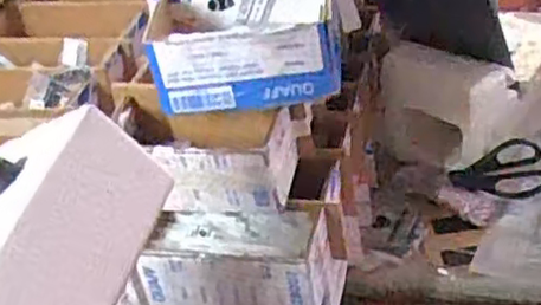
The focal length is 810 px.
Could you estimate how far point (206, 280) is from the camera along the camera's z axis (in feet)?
2.321

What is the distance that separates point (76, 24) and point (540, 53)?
549 millimetres

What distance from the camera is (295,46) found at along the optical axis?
26.02 inches

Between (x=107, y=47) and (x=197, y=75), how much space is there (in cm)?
21.1

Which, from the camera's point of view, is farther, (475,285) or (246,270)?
(475,285)

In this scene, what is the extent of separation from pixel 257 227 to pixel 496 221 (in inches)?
11.74

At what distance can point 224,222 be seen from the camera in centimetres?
74.2

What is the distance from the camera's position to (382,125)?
0.936 m

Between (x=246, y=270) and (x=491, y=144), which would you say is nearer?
(x=246, y=270)

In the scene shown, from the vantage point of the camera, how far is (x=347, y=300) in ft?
2.823

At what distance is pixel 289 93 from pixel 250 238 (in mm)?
133

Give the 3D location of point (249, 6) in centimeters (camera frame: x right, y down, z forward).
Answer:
(-1.9, -13.5, 75.7)

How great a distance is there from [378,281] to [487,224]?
5.40 inches

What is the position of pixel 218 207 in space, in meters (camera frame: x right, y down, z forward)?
(-0.044, 0.048, 0.740)

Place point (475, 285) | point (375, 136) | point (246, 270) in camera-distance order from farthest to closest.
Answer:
1. point (375, 136)
2. point (475, 285)
3. point (246, 270)

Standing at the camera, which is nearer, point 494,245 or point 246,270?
point 246,270

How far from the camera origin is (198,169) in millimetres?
695

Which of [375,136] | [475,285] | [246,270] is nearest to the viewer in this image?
[246,270]

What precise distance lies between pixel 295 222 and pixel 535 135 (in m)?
0.385

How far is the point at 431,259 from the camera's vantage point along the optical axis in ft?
2.823

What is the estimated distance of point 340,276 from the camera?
779 mm

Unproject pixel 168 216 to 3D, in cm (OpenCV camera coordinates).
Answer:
(-8.9, 5.7, 75.9)

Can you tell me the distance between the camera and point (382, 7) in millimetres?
983
